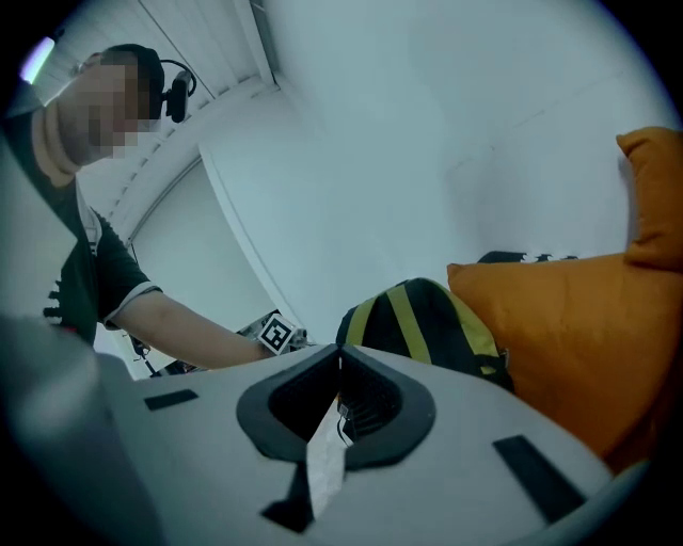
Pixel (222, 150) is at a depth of 38.8 inches.
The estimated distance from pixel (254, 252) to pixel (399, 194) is 41.7 inches.
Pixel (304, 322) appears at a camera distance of 48.3 inches.
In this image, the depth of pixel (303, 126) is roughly 40.5 inches.
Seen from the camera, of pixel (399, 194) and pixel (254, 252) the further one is pixel (254, 252).
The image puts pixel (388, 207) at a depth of 32.3 inches.
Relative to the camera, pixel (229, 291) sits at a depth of 53.0 inches.
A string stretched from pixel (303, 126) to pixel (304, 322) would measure 62.8 inches.
